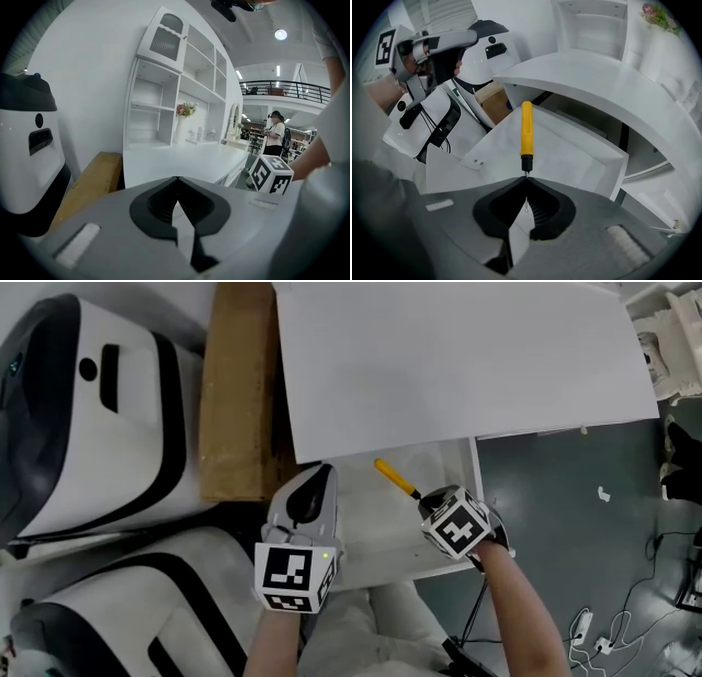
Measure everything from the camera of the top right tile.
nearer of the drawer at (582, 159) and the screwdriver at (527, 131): the screwdriver
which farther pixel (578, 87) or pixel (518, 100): pixel (518, 100)
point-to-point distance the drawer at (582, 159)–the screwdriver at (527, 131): 207 millimetres
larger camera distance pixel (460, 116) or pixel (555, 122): pixel (460, 116)
